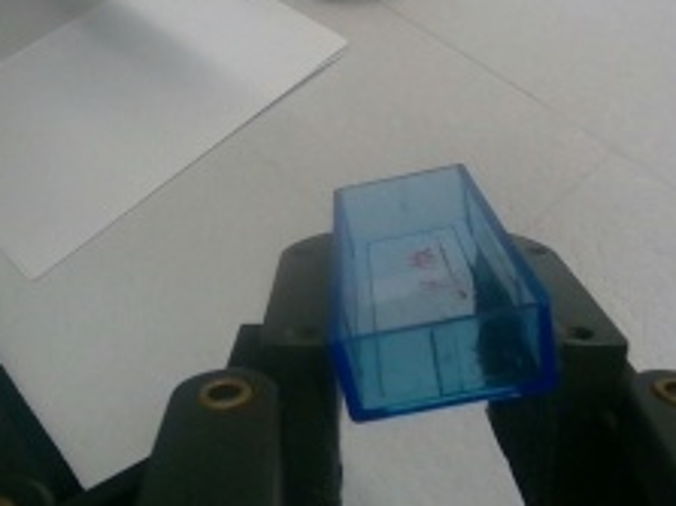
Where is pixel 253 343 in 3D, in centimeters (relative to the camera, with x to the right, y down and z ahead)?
(-1.0, 1.1, 8.0)

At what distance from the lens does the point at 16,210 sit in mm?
235

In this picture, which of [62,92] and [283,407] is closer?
[283,407]

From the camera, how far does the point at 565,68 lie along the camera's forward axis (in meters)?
0.256

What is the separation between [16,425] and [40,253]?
0.058 metres

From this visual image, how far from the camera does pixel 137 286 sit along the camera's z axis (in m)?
0.215

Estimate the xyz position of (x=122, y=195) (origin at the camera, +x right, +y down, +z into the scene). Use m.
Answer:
(-0.076, -0.020, 0.235)

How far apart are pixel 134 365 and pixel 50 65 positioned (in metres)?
0.146

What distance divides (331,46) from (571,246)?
128 millimetres

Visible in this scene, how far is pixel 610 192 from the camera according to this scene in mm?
222

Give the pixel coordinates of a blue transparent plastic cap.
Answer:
(438, 298)

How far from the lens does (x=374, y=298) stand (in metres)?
0.083

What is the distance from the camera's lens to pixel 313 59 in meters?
0.267

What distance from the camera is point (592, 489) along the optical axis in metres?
0.077

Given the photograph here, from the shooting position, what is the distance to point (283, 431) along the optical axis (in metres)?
0.074

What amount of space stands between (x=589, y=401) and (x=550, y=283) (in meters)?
0.018

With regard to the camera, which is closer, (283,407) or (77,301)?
(283,407)

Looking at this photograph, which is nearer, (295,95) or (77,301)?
(77,301)
